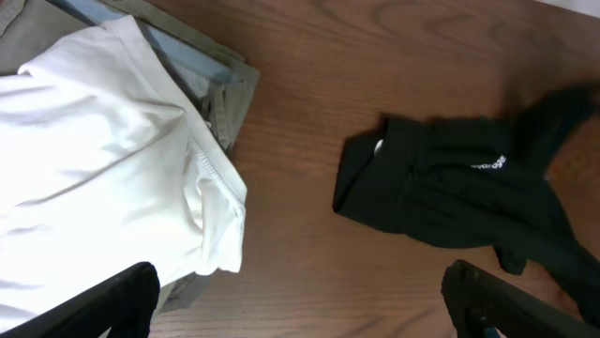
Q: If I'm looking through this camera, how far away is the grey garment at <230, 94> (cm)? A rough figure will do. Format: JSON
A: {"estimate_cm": 27}
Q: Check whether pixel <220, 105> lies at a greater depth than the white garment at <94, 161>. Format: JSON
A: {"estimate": true}
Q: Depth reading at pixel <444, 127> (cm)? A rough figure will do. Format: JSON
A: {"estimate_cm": 45}
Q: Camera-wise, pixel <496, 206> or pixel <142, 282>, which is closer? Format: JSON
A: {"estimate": "pixel <142, 282>"}
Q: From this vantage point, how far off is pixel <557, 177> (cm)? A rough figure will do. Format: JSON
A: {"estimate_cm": 53}
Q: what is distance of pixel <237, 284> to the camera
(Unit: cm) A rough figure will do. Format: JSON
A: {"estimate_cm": 34}
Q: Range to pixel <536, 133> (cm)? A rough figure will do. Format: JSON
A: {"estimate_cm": 45}
